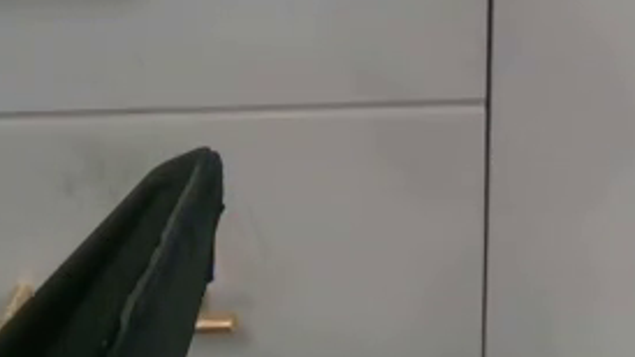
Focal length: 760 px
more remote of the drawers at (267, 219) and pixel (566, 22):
The drawers at (267, 219).
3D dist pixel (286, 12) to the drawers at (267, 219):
124 millimetres.
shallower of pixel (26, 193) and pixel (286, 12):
Pixel (286, 12).
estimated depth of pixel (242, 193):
387 millimetres.
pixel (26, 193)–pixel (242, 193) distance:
102 millimetres.
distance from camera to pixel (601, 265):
418 millimetres.
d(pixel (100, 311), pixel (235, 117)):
263 millimetres.
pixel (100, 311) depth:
94 millimetres.
